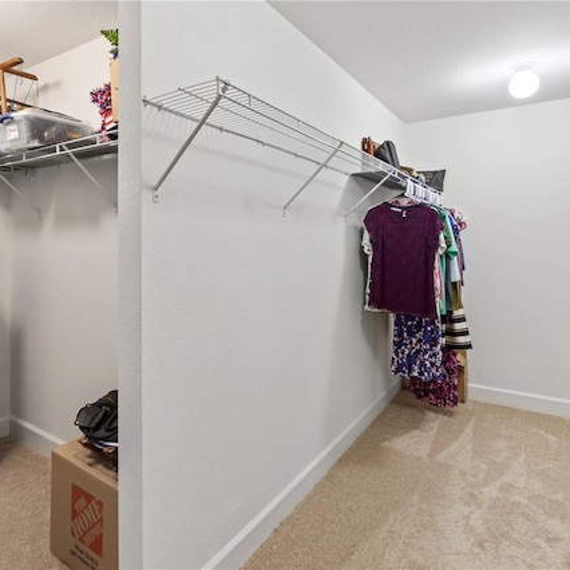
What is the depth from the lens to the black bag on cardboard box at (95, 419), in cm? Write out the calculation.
Opposite edges: (110, 390), (110, 443)
Actual size across the line of sight ≈ 21.6 cm
Apparent size = 443 - 390 = 53 px
Focal length ≈ 440 px
Depth = focal length * actual size / apparent size = 440 * 21.6 / 53 = 179.3 cm
